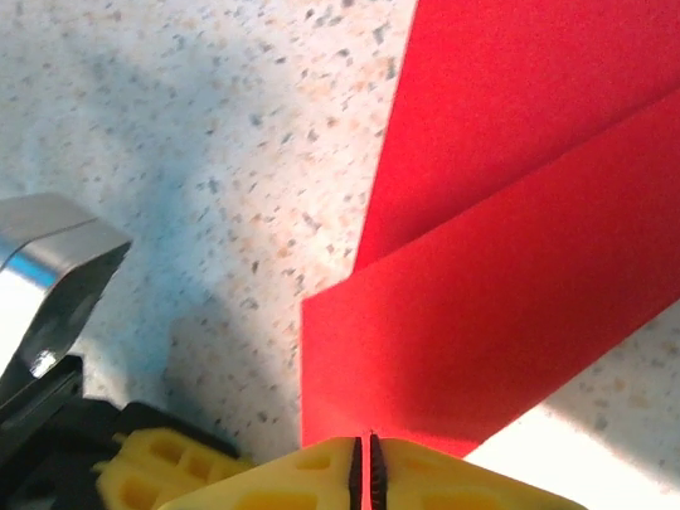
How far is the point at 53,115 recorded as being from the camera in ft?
0.69

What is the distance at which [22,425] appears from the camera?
5.39 inches

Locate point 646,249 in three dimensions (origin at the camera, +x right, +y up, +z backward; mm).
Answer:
(51, 1, -79)

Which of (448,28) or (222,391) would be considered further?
(222,391)

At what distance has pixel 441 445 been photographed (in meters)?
0.11

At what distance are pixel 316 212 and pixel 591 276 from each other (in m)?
0.07

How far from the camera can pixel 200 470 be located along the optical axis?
0.485ft

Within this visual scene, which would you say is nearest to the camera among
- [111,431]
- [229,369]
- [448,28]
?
[448,28]

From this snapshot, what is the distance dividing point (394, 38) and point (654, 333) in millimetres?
83

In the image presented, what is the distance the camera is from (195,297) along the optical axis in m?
0.17

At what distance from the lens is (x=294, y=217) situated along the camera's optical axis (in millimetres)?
138

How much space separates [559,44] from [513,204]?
2.9 cm

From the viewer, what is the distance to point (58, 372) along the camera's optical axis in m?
0.17

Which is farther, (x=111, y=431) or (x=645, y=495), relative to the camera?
(x=111, y=431)

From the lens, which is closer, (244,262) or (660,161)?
(660,161)

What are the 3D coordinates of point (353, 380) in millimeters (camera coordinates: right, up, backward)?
(3, -32, -124)

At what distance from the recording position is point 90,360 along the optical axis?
218mm

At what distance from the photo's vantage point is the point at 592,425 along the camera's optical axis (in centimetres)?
9.7

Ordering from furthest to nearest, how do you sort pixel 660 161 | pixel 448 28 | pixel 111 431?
pixel 111 431
pixel 448 28
pixel 660 161

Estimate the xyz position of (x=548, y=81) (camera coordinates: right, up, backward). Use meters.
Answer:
(0.037, 0.031, -0.088)

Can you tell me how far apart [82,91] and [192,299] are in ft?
0.31

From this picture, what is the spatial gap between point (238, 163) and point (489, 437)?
101 millimetres
